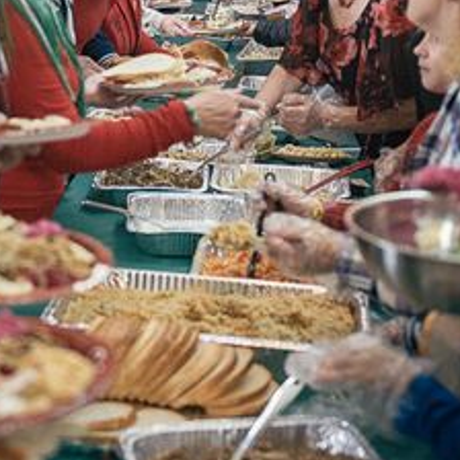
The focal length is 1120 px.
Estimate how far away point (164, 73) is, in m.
3.424
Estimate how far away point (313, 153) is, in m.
3.850
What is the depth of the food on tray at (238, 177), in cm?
348.8
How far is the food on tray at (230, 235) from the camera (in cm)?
272.7
